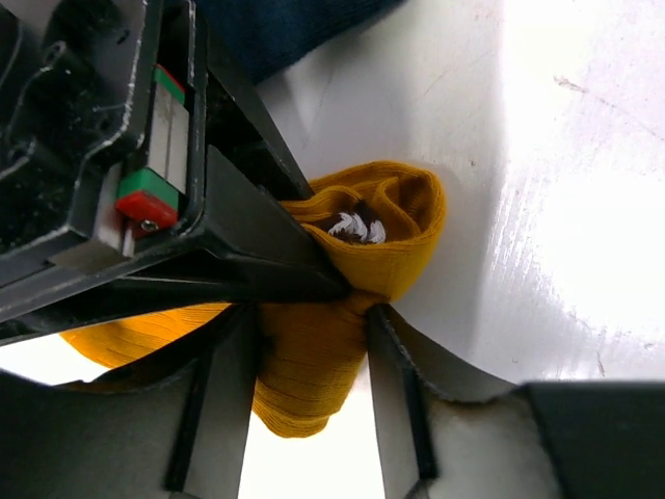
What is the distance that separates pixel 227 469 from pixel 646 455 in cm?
8.8

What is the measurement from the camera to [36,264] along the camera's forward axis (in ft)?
0.181

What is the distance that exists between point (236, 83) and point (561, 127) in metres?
0.092

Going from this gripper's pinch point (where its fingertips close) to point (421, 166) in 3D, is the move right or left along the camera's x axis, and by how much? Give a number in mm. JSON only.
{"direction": "right", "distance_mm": 36}

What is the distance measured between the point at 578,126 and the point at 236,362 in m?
0.115

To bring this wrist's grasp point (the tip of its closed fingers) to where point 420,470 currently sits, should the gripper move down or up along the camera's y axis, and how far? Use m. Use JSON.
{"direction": "down", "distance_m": 0.017}

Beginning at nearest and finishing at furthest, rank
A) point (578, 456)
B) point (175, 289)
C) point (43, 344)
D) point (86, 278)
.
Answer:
1. point (578, 456)
2. point (86, 278)
3. point (175, 289)
4. point (43, 344)

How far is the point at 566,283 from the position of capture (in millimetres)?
126

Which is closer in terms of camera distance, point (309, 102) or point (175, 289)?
point (175, 289)

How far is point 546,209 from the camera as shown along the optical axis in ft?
0.405

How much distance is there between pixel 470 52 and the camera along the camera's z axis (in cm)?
12.1

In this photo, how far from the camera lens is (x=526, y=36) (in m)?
0.115

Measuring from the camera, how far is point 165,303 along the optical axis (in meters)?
0.111

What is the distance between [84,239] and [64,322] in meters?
0.065

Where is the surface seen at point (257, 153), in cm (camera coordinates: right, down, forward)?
(-1.8, -2.4, 9.9)

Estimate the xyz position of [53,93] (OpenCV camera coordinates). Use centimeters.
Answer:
(-4.2, -2.4, 6.1)

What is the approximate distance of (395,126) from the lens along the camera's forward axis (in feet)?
0.442

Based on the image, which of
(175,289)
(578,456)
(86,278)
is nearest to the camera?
(578,456)

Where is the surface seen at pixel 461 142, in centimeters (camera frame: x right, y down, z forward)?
(4.1, -3.5, 12.8)

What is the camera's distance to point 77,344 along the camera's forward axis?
0.181 metres

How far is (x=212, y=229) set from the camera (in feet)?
0.216

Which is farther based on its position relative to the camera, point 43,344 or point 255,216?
point 43,344

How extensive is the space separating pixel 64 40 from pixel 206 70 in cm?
2.4

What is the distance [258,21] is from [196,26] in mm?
61

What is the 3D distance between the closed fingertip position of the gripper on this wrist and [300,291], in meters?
0.033

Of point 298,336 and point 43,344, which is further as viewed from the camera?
point 43,344

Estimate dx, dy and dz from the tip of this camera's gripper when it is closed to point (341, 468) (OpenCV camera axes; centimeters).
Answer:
(1.0, 7.7, 2.7)
